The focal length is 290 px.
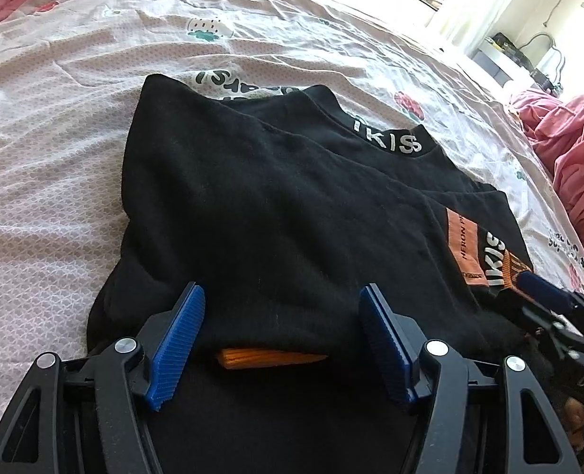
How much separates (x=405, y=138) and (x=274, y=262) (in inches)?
8.19

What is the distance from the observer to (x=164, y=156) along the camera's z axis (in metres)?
0.130

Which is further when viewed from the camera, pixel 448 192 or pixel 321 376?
pixel 448 192

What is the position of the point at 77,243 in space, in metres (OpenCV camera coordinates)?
(-0.101, 0.005, 0.111)

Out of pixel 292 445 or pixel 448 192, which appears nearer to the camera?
pixel 292 445

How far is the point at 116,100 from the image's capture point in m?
0.162

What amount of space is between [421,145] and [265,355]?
10.59 inches

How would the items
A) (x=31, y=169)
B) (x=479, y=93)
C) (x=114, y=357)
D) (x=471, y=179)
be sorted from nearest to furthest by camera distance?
(x=114, y=357) → (x=31, y=169) → (x=471, y=179) → (x=479, y=93)

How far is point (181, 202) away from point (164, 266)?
30mm

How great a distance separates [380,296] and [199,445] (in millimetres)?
87

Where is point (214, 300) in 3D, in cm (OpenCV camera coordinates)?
(-3.0, 2.5, 10.9)

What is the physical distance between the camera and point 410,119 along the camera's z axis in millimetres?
316

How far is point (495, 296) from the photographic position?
183 mm

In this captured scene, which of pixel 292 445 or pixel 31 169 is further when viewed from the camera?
pixel 31 169

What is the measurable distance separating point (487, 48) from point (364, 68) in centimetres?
298.5

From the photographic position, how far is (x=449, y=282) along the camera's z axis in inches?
6.93

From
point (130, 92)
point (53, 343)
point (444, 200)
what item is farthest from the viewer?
point (444, 200)

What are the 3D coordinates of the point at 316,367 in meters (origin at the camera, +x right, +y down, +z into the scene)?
(0.011, 0.057, 0.119)

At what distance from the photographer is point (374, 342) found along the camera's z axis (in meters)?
0.099

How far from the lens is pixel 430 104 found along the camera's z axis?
1.340ft

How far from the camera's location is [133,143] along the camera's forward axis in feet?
0.439

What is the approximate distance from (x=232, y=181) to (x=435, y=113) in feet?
1.336

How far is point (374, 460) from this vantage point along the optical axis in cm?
9.5
